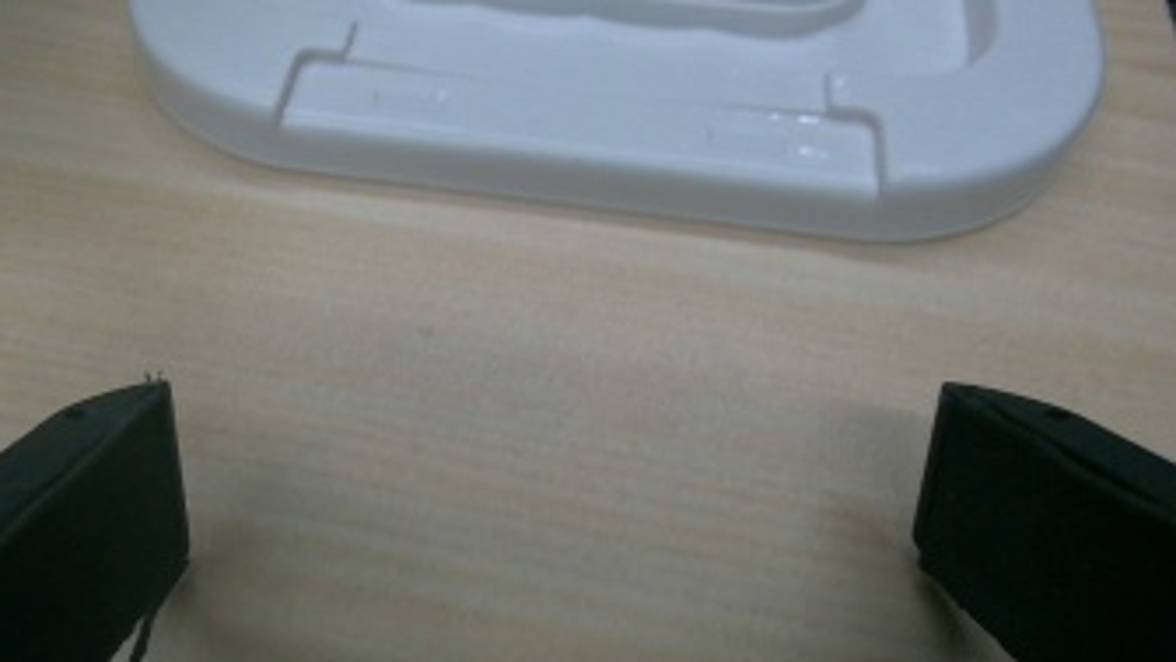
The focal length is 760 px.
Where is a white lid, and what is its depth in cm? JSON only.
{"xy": [820, 82], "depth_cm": 12.4}
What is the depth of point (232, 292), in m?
0.119
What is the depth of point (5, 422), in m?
0.109
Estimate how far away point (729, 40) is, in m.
0.137
